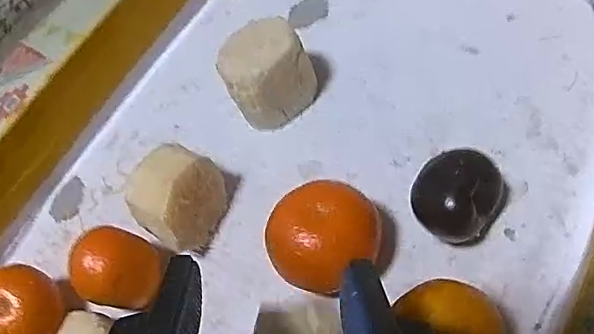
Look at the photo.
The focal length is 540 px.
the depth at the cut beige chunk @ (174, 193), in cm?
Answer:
18.2 cm from the camera.
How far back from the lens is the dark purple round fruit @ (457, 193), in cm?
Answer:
About 14.8 cm from the camera.
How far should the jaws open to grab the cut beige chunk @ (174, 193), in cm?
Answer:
3.6 cm, roughly.
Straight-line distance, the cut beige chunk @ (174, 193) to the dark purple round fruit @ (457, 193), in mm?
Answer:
Approximately 93 mm.
